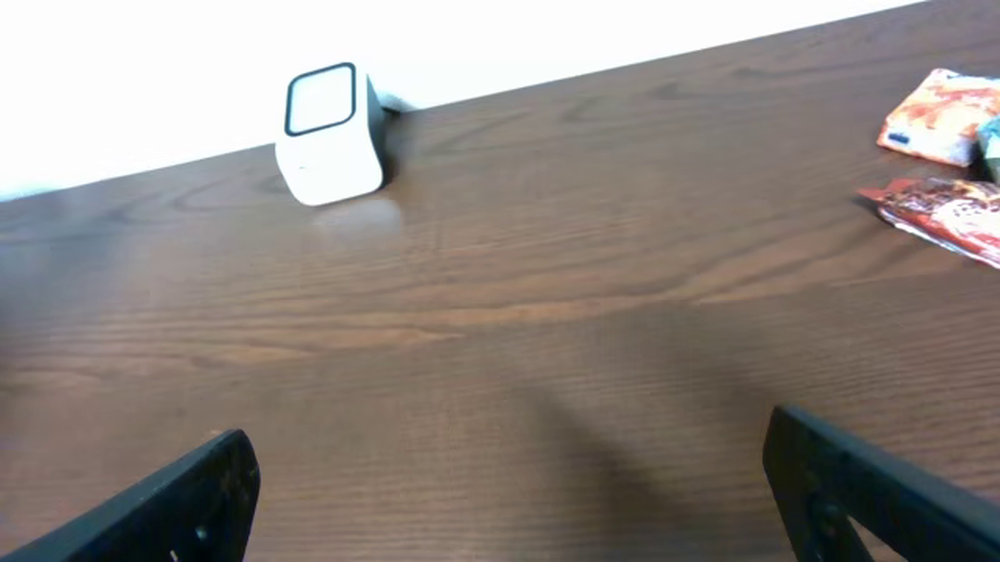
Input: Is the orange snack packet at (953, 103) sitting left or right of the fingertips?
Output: right
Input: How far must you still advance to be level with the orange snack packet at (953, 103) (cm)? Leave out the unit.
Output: 27.3
